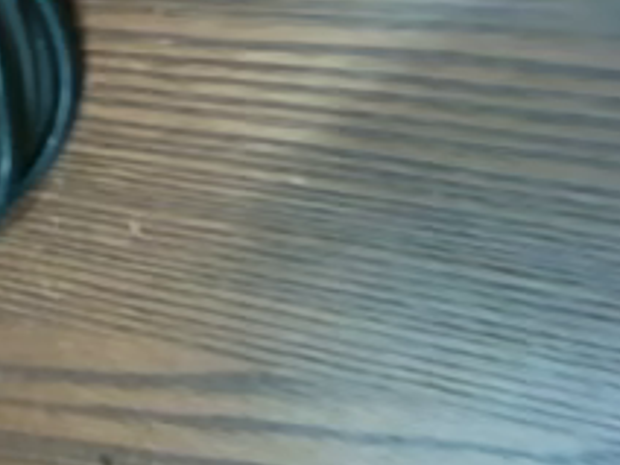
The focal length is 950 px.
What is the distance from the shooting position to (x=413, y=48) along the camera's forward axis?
18.0 cm

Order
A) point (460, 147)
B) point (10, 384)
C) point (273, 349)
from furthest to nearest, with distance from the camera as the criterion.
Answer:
point (10, 384) → point (273, 349) → point (460, 147)

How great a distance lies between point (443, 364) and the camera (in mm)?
202

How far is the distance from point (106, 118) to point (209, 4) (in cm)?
3.7

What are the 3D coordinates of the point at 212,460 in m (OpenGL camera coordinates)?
(-0.025, -0.055, -0.233)

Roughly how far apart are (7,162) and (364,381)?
0.091 metres

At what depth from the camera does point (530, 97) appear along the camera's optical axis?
6.95 inches

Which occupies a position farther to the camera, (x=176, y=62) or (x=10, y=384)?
(x=10, y=384)

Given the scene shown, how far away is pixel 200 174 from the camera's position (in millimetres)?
205

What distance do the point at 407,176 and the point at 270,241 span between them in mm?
34

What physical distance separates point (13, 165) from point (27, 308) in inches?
1.97

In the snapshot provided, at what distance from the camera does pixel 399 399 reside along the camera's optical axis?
0.683 ft

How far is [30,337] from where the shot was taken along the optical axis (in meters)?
0.240

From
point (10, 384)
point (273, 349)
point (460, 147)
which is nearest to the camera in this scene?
point (460, 147)

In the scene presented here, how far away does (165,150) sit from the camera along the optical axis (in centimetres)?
20.6

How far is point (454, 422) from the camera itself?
206 mm

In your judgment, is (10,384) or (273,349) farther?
(10,384)

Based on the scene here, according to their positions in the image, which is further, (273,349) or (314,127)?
(273,349)

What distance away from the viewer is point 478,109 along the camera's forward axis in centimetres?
18.1

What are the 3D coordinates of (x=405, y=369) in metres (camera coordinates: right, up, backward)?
(0.019, -0.028, -0.205)

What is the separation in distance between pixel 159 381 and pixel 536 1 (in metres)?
0.122

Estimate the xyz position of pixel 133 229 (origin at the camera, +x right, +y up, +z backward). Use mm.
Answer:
(-41, 1, -217)

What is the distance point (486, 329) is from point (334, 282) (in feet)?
0.103
